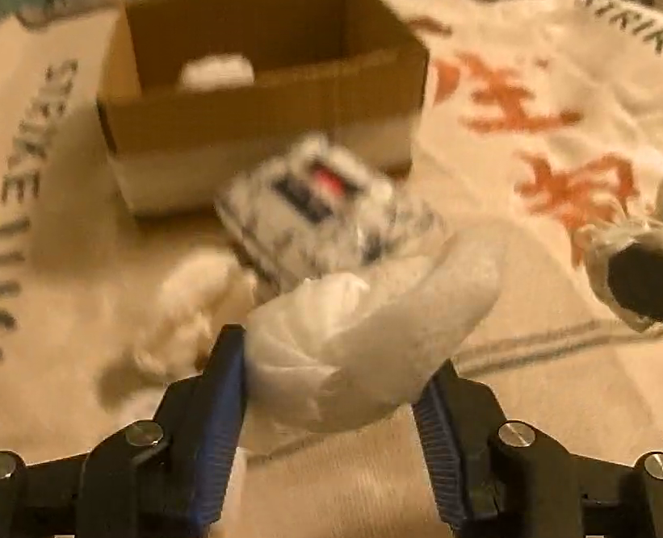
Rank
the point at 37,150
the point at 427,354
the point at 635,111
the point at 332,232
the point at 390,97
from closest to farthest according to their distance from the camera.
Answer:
the point at 427,354
the point at 332,232
the point at 390,97
the point at 37,150
the point at 635,111

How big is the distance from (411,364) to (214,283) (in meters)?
0.174

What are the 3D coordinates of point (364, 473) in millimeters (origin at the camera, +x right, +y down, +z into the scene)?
(15, 92, 210)

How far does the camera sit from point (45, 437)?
8.89 inches

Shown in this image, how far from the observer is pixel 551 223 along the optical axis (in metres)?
0.322

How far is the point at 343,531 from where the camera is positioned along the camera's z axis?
0.191 metres

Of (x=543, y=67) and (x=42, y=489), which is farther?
(x=543, y=67)

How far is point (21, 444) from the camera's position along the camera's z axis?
22.1cm

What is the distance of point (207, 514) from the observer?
0.237 feet

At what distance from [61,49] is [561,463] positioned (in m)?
0.650

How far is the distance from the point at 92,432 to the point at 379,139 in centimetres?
25.9

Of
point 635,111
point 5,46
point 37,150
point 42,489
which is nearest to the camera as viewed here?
point 42,489

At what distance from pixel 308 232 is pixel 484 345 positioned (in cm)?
10.5

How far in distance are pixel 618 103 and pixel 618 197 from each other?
0.155 m

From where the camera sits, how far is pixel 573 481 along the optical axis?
0.067 m

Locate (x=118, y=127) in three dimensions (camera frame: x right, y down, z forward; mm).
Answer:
(-127, -82, 268)

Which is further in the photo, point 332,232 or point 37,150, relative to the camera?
point 37,150

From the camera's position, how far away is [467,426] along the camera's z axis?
8.5 cm

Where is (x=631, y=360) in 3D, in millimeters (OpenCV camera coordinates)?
(164, 54, 237)

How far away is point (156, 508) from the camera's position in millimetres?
67

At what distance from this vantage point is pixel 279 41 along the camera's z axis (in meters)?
0.435

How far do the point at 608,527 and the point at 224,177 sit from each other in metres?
0.293

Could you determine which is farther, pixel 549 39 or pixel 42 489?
pixel 549 39
